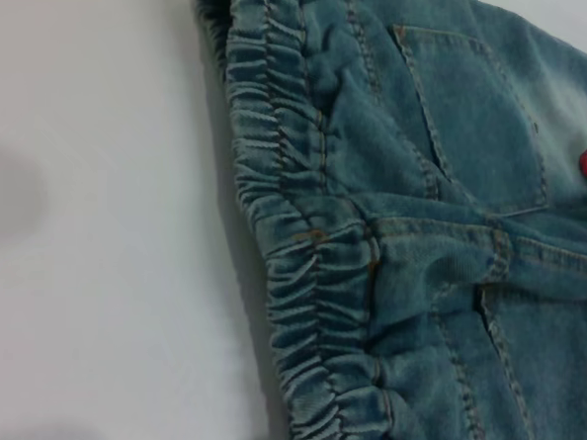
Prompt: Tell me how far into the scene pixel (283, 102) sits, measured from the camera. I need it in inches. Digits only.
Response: 11.5

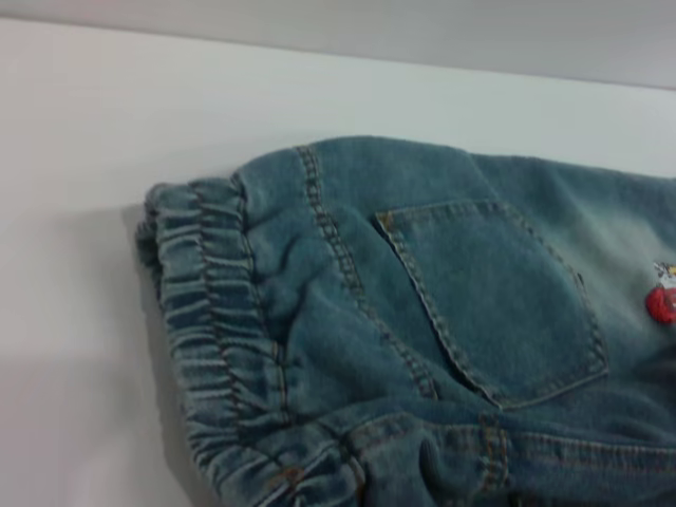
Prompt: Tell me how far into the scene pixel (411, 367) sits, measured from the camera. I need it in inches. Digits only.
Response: 12.0

